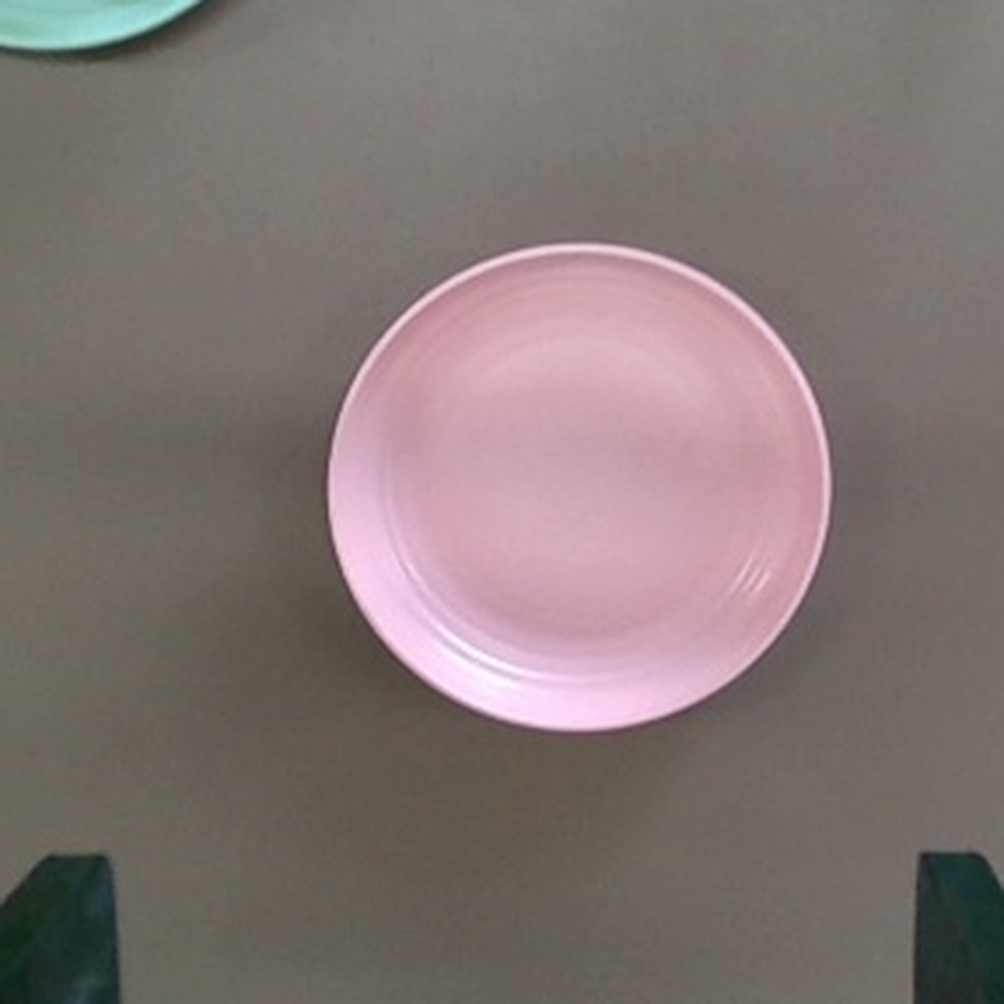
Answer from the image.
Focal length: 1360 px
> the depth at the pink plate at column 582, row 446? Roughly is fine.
56 cm
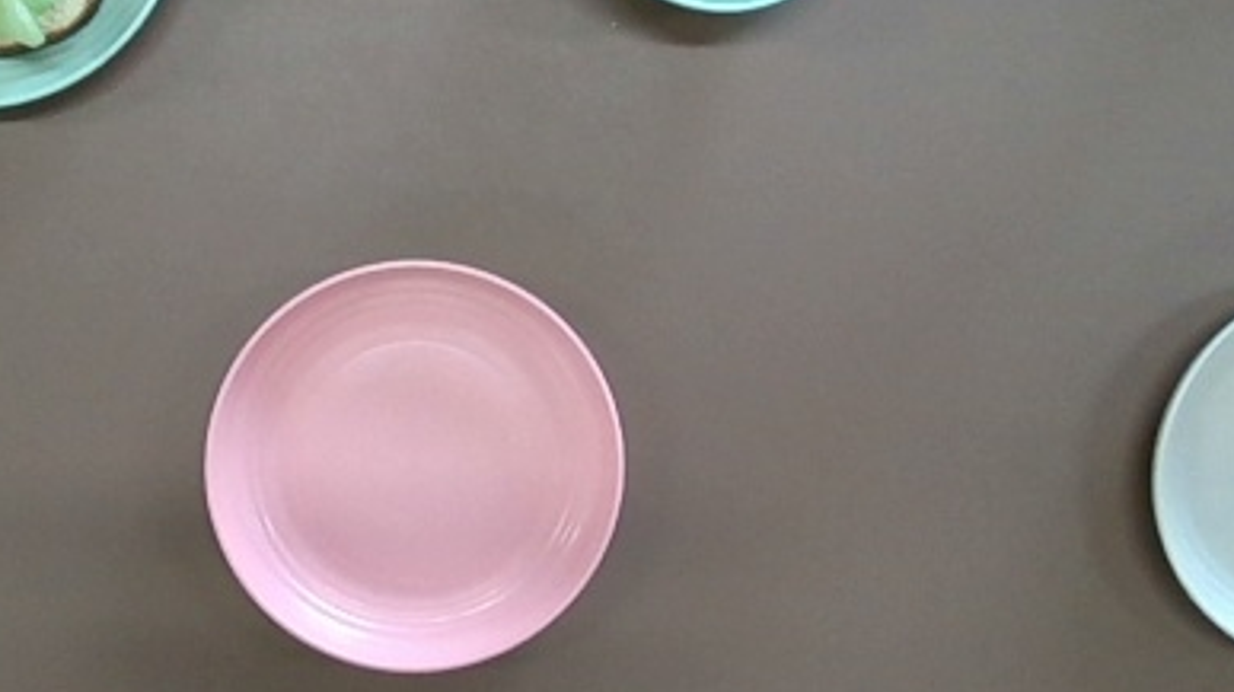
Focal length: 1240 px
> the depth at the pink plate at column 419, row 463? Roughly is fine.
61 cm
